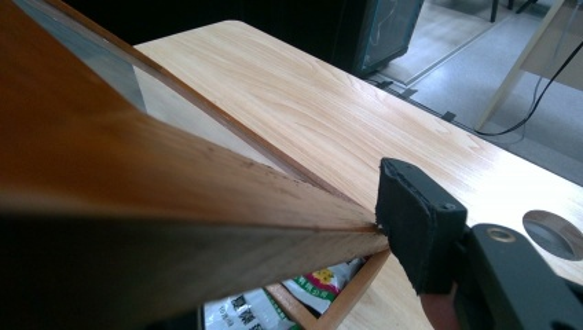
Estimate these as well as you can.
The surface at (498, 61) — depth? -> The camera is 2.09 metres from the surface at (498, 61).
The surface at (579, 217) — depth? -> The camera is 0.27 metres from the surface at (579, 217).
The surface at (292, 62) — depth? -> The camera is 0.44 metres from the surface at (292, 62).
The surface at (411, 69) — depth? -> The camera is 1.92 metres from the surface at (411, 69).
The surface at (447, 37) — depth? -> The camera is 2.34 metres from the surface at (447, 37).
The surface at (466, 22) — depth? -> The camera is 2.59 metres from the surface at (466, 22).
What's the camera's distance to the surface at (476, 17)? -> Roughly 2.72 metres.
